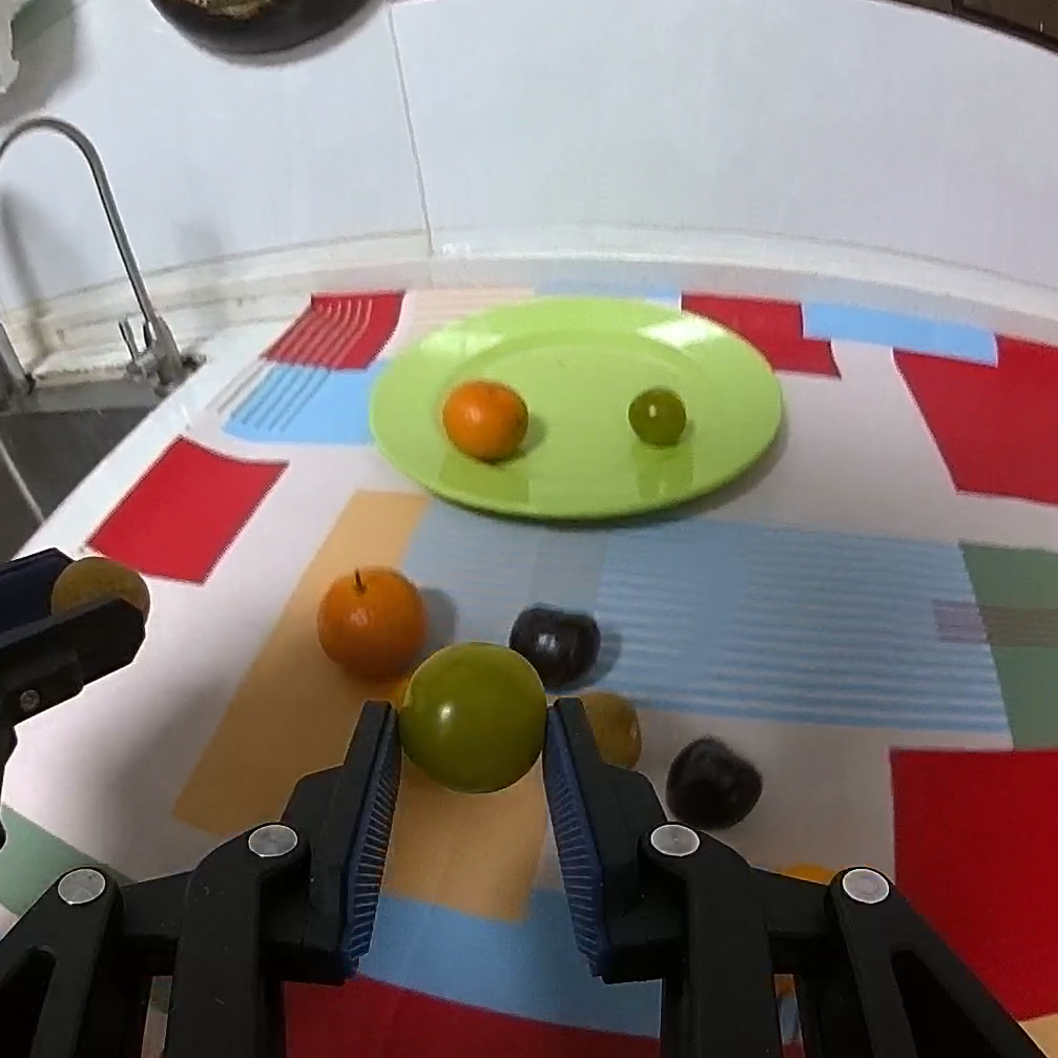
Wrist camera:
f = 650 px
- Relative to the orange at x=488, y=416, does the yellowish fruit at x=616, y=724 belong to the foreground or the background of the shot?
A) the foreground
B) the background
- A
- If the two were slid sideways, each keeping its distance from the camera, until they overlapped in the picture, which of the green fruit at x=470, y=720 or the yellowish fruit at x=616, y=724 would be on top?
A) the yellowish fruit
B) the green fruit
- B
